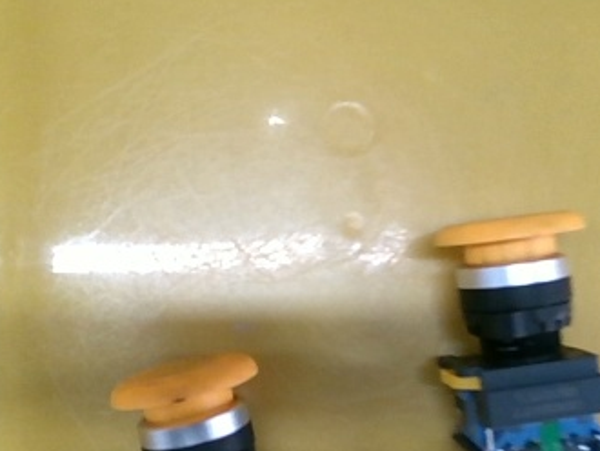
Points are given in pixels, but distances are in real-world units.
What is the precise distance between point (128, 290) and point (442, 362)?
0.307 ft

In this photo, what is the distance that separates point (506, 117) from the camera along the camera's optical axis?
0.216m

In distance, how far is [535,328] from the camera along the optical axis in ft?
0.610

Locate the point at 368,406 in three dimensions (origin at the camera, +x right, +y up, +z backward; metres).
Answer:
(0.020, -0.053, -0.205)

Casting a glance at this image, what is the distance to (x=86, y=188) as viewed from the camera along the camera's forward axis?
0.672 ft

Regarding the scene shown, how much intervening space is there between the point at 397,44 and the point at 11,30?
11.5 cm

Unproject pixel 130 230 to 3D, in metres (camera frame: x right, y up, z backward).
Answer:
(-0.050, -0.001, -0.204)

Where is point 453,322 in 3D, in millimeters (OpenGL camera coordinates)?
(46, -29, -209)

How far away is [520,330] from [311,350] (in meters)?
0.059

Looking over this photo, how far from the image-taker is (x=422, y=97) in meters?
0.215

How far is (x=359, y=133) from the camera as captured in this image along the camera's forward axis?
0.213 m

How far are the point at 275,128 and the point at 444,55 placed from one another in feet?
0.184

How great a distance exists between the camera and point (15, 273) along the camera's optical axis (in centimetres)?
20.1

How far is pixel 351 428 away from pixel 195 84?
0.365ft

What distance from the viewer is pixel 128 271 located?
20.3cm

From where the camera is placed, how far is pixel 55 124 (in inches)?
8.11

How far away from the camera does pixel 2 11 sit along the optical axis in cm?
20.9

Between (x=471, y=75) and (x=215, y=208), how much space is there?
0.087 m
